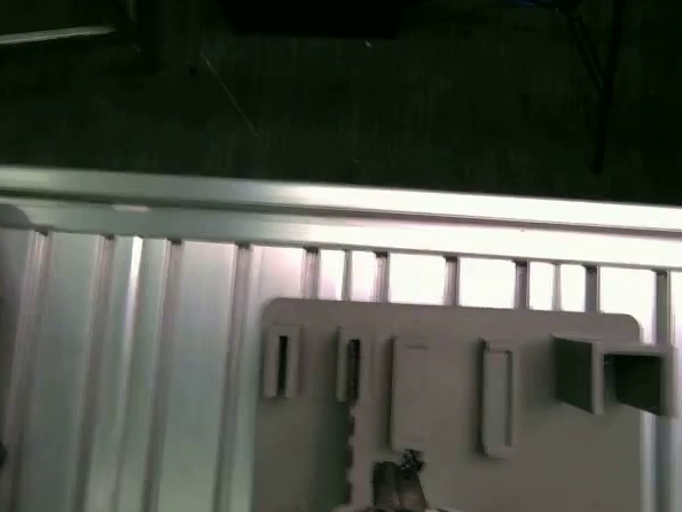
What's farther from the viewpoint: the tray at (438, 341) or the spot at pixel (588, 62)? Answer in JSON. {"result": "spot at pixel (588, 62)"}
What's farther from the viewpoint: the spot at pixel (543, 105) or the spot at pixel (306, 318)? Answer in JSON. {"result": "spot at pixel (543, 105)"}
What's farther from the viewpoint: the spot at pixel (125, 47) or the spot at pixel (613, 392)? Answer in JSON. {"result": "spot at pixel (125, 47)"}
